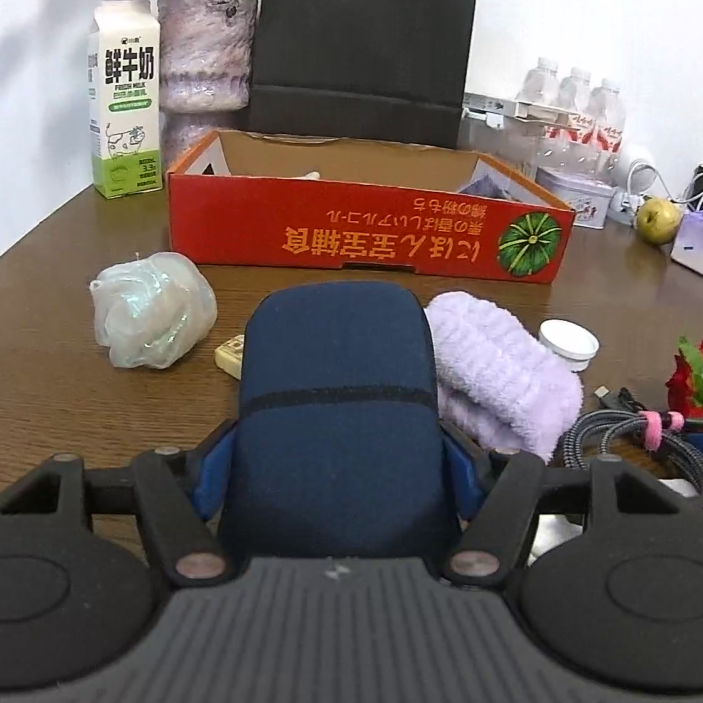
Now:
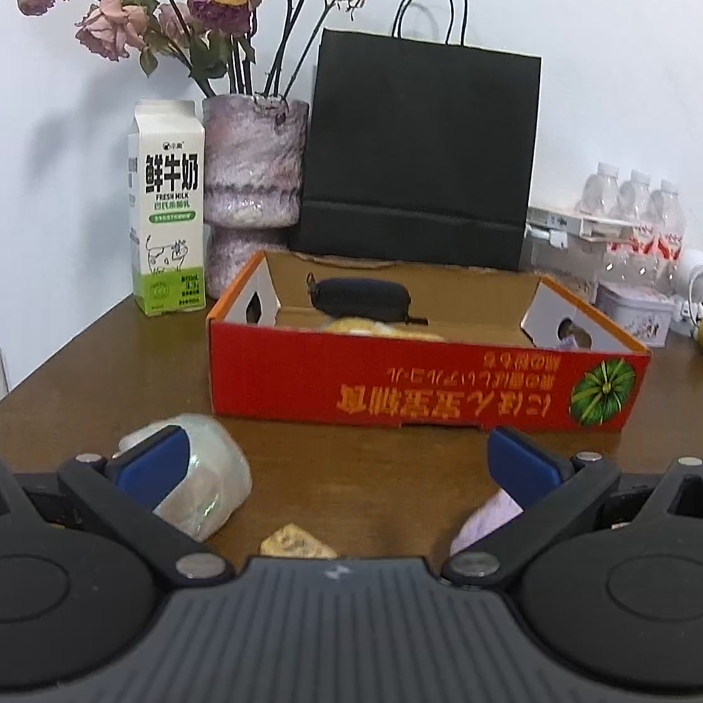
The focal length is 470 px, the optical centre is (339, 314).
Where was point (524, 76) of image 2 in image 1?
out of view
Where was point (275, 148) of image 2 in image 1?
[226, 39]
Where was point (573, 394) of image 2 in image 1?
[501, 243]
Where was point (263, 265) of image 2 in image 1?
[216, 142]
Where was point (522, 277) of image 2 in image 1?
[460, 153]
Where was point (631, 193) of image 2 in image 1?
[571, 88]
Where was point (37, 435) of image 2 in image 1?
[12, 296]
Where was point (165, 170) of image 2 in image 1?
[123, 62]
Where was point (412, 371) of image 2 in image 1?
[349, 214]
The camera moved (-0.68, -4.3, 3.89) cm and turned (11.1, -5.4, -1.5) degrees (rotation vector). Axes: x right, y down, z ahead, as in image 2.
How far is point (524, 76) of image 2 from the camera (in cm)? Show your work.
Same point in image 1: out of view, so can't triangulate
Depth ~ 43.6 cm
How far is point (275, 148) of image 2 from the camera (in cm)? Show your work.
Same point in image 1: (226, 39)
Lens distortion: too large to triangulate
Depth ~ 47.3 cm
